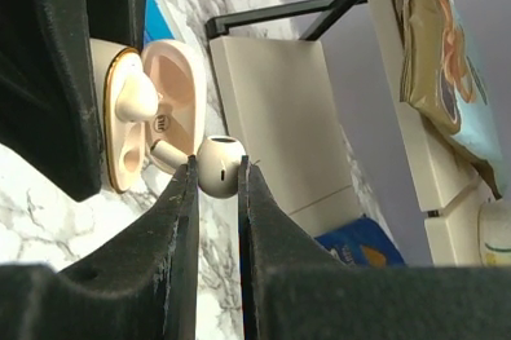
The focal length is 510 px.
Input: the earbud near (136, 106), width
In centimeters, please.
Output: 1.1 cm
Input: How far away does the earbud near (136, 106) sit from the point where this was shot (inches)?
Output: 6.0 in
